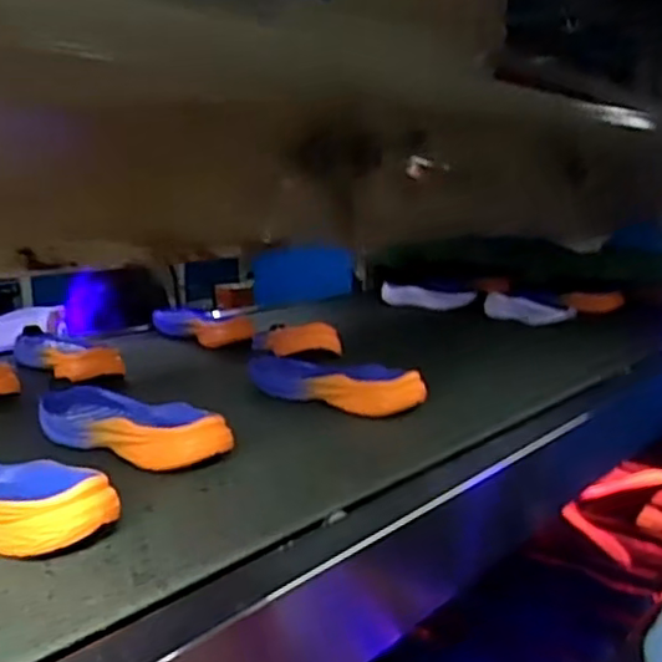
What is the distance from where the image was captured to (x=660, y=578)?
4.990ft

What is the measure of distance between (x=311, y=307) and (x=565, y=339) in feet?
2.12

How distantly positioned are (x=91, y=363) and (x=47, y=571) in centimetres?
52.2

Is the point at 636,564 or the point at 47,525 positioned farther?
the point at 636,564

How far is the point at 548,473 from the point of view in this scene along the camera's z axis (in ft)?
4.98

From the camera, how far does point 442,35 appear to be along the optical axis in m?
1.21

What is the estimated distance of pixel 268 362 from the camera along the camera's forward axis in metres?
1.02

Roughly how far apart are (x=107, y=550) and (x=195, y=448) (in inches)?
6.24

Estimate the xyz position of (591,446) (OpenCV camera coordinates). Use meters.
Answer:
(0.466, 0.206, 1.411)

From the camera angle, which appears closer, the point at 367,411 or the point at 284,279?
the point at 367,411

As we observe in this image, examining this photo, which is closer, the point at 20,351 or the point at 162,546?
the point at 162,546

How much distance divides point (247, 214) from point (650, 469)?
1.74 meters

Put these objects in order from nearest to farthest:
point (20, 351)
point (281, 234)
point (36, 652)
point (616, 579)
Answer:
1. point (281, 234)
2. point (36, 652)
3. point (20, 351)
4. point (616, 579)

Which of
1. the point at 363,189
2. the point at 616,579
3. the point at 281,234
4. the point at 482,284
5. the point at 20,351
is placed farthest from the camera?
the point at 482,284

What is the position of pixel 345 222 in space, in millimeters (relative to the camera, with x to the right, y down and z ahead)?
(5, -40, 296)

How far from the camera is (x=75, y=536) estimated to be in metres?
0.52

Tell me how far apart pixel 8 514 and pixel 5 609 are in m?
0.09

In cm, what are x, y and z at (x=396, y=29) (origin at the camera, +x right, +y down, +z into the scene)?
(10.1, -46.4, 126.7)

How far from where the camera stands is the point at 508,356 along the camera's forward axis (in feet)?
5.17

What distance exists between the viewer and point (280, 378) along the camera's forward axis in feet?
3.17

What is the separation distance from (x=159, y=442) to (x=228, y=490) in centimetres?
8.8

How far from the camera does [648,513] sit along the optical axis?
1.84 metres

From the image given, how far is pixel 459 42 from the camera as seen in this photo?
3.907 feet
